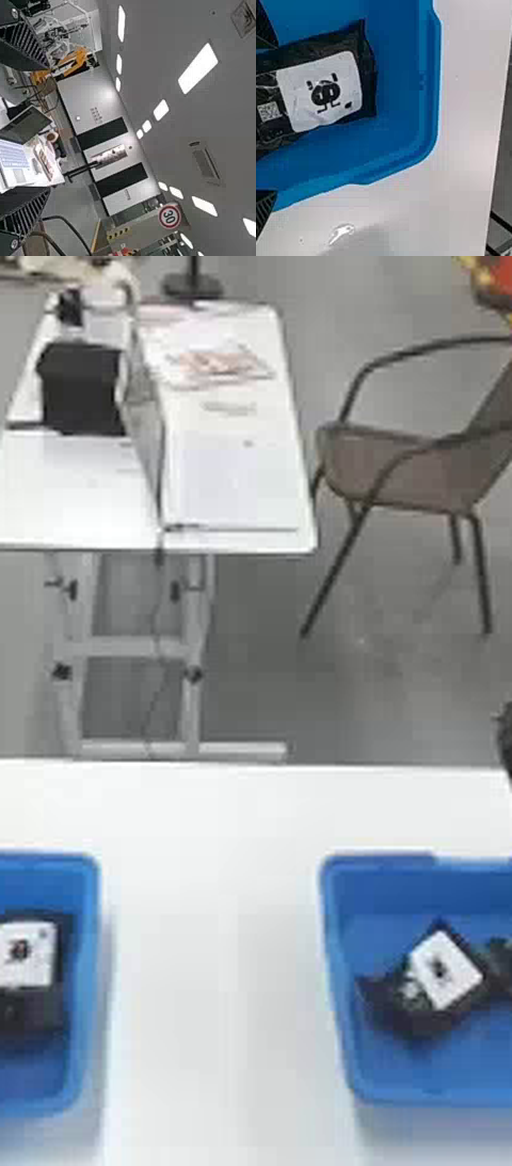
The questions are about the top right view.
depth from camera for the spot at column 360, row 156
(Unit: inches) 9.2in
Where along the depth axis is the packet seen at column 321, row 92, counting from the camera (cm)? 21.6cm
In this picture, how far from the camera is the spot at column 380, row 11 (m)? 0.228m
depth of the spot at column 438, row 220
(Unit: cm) 42.3cm
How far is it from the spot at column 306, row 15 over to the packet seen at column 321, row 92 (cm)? 6.6cm
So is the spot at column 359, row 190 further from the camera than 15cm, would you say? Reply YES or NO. YES
